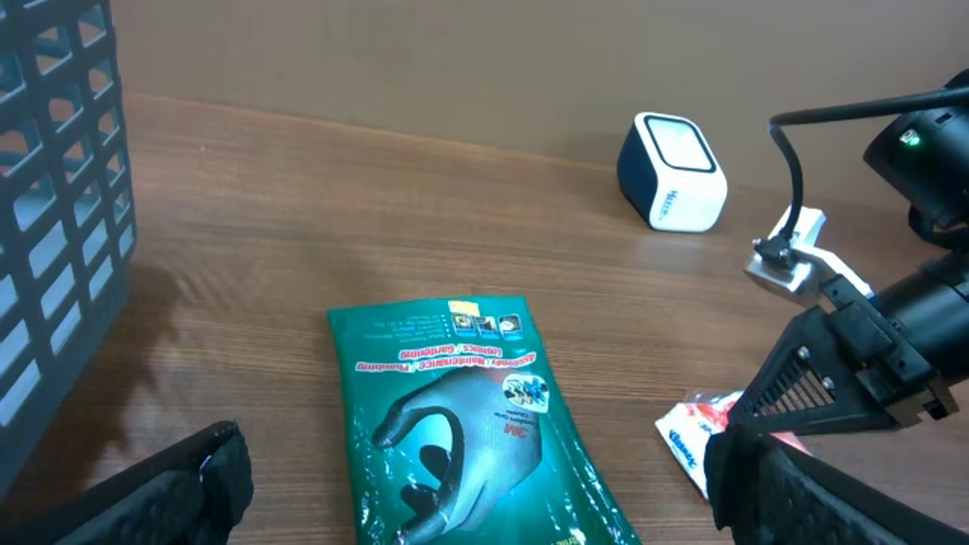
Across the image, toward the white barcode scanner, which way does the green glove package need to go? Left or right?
right
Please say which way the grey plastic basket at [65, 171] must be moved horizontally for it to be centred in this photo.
right
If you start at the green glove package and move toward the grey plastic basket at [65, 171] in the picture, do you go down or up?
up
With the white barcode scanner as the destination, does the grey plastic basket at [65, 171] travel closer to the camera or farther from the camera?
farther
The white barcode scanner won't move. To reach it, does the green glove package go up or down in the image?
up
